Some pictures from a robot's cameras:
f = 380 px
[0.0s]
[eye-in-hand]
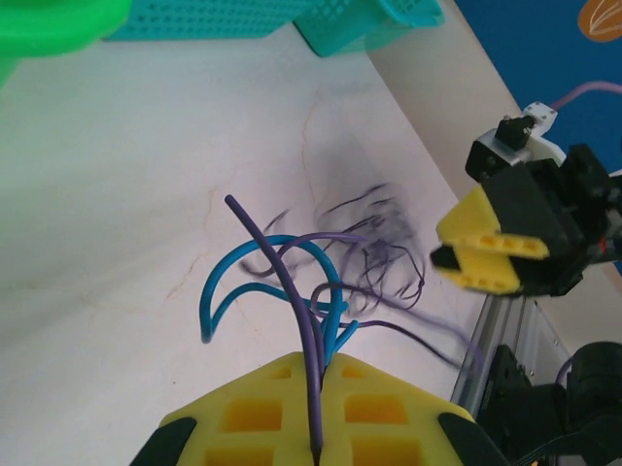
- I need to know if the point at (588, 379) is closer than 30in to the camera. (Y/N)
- Y
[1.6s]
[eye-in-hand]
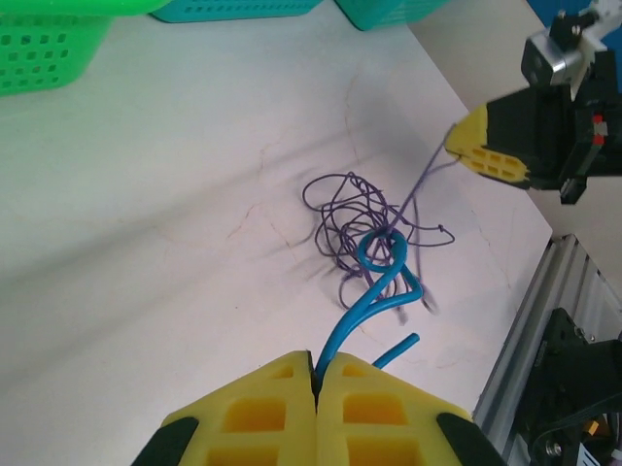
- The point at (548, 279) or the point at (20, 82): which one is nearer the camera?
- the point at (20, 82)
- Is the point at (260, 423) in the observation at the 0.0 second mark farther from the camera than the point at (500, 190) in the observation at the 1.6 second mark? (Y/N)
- N
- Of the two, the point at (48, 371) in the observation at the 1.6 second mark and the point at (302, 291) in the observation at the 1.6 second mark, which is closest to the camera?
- the point at (48, 371) in the observation at the 1.6 second mark
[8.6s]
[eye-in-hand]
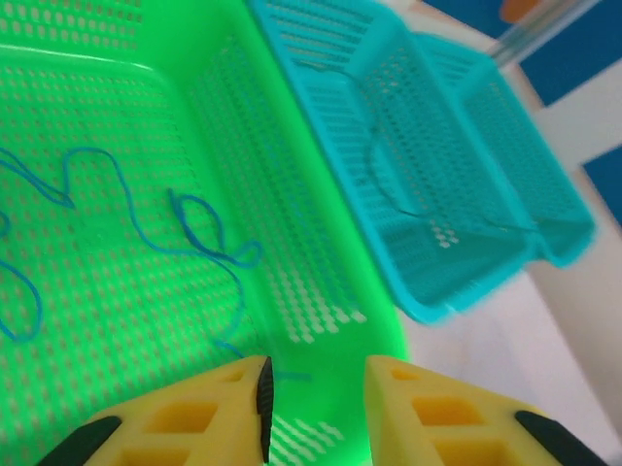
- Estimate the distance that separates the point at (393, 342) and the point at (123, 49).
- 12in
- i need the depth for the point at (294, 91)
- 11in
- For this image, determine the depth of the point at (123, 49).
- 12in
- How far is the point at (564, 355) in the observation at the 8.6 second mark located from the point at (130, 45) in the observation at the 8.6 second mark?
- 27in
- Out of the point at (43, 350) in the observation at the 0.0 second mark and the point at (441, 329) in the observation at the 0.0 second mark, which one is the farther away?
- the point at (441, 329) in the observation at the 0.0 second mark
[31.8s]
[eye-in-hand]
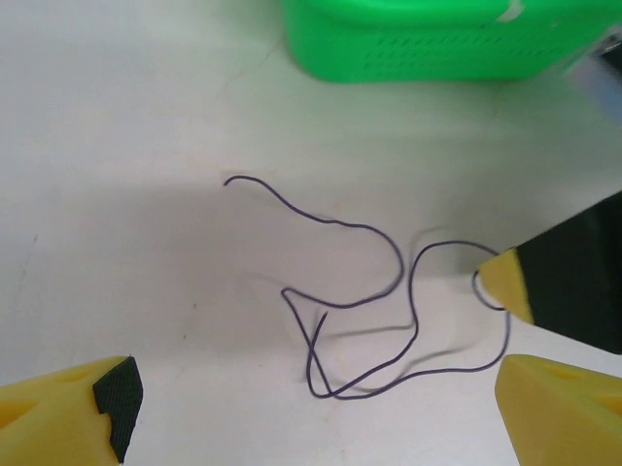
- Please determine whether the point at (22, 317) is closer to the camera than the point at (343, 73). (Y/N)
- Y
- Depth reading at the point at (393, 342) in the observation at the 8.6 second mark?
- 9in
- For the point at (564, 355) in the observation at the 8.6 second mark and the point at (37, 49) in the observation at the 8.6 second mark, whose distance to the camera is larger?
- the point at (564, 355) in the observation at the 8.6 second mark
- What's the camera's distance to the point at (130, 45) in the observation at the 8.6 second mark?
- 12in
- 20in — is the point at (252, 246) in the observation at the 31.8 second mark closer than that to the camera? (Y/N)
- Y
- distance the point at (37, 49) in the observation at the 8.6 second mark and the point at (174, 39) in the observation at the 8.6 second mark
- 4in
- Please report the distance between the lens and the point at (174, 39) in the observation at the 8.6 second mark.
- 12in
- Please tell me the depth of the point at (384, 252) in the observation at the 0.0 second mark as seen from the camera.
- 15in
